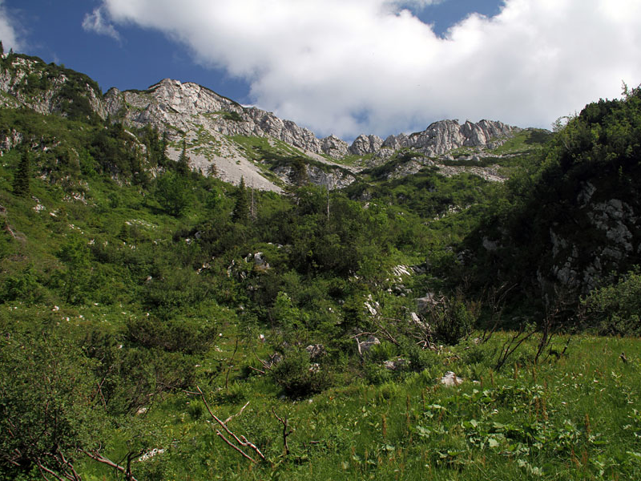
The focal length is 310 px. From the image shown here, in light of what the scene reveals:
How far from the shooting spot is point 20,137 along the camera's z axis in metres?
38.0

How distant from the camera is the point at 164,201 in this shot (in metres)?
41.7

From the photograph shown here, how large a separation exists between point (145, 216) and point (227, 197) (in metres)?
16.2

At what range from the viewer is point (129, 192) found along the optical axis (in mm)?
41532

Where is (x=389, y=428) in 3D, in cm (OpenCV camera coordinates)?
(103, 280, 452)

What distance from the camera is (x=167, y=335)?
1385 centimetres

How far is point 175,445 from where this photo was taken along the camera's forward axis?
5950 millimetres

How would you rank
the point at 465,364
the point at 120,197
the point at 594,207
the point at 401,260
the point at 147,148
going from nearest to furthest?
the point at 465,364
the point at 594,207
the point at 401,260
the point at 120,197
the point at 147,148

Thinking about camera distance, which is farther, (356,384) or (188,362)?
(188,362)

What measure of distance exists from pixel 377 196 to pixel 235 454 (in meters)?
60.9

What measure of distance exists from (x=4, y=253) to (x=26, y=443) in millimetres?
21883

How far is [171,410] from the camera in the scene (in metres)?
8.95

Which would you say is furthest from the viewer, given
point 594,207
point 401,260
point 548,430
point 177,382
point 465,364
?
point 401,260

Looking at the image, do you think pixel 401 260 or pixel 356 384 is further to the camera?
pixel 401 260

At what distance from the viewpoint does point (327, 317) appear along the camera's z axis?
54.8 feet

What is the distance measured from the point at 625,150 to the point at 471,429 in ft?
75.2

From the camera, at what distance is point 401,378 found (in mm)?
6929

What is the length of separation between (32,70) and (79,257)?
7357 cm

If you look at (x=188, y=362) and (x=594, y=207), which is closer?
(x=188, y=362)

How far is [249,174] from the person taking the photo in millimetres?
77674

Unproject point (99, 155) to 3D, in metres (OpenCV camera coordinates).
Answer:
(-29.83, -11.46, 42.65)

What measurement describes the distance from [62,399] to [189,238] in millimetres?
27768

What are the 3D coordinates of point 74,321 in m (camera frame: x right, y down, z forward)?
(-11.81, 3.91, 15.17)
